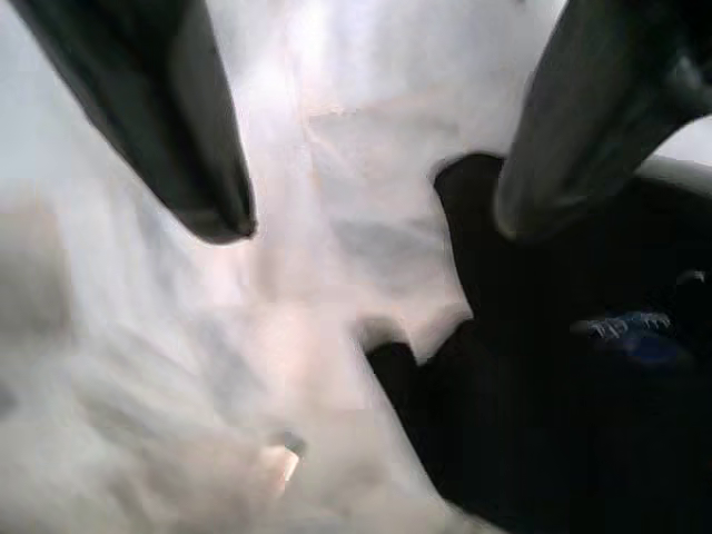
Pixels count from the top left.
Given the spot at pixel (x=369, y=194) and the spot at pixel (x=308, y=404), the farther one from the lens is the spot at pixel (x=308, y=404).
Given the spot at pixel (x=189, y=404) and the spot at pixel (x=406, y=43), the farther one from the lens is the spot at pixel (x=189, y=404).
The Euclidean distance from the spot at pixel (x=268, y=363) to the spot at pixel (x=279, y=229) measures 276 mm.
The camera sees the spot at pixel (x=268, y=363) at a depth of 883 mm.
